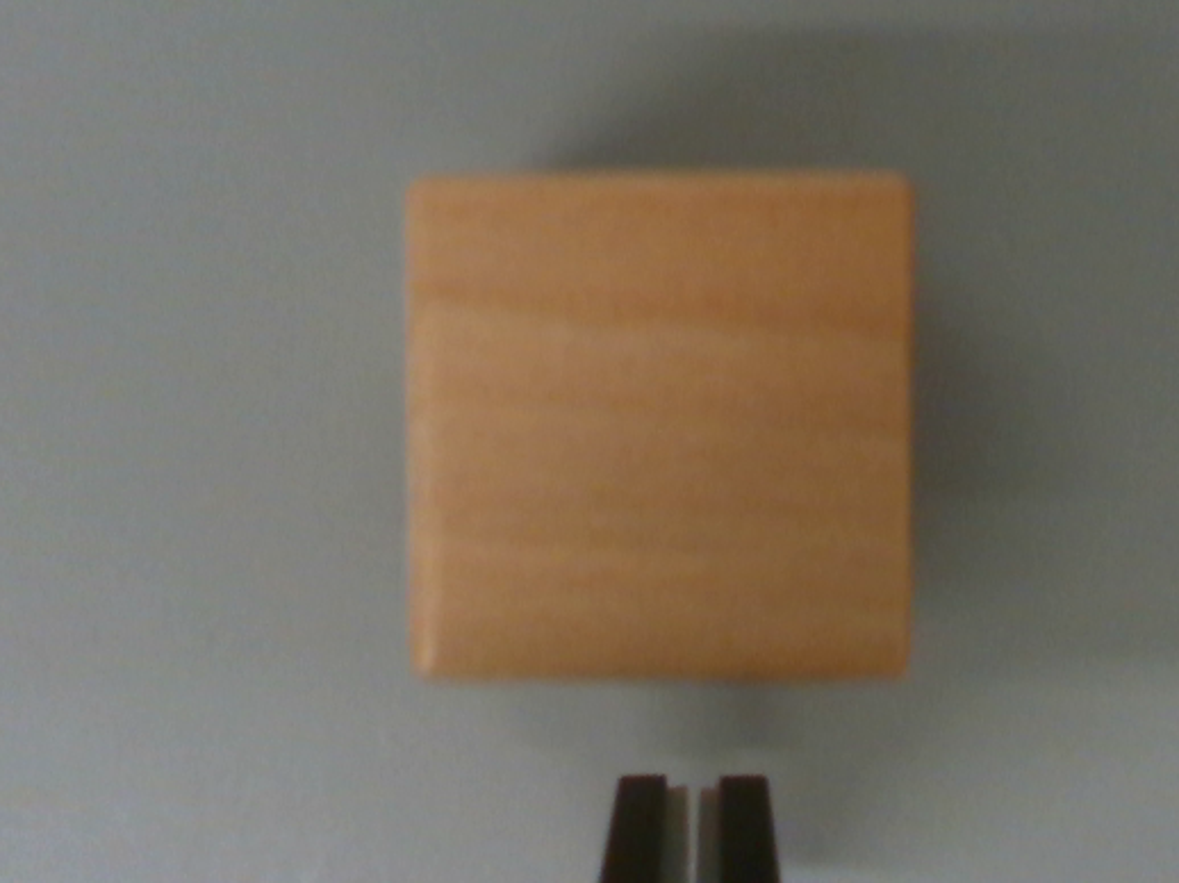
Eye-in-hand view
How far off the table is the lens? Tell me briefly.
It's 16.3 cm up.
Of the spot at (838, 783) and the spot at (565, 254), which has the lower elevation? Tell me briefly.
The spot at (838, 783) is lower.
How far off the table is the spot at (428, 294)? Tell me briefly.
It's 4.3 cm up.
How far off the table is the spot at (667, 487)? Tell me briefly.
Its height is 4.3 cm.
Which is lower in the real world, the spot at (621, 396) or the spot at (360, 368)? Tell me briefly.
It's the spot at (360, 368).
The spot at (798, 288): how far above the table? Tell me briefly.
Its height is 4.3 cm.
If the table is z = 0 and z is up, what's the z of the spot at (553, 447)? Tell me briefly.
Its height is 4.3 cm.
